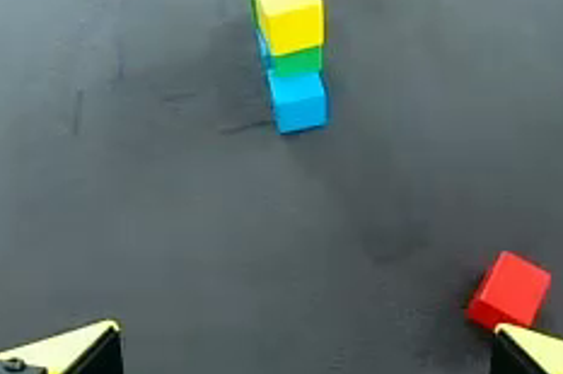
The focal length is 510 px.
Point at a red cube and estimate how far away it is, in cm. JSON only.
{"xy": [513, 290], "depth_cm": 22.9}
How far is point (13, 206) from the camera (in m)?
0.299
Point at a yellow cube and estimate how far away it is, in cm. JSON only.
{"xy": [288, 3], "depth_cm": 26.0}
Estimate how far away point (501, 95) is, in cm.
33.4
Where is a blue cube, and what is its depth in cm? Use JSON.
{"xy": [298, 97], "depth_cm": 30.1}
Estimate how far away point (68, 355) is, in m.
0.093
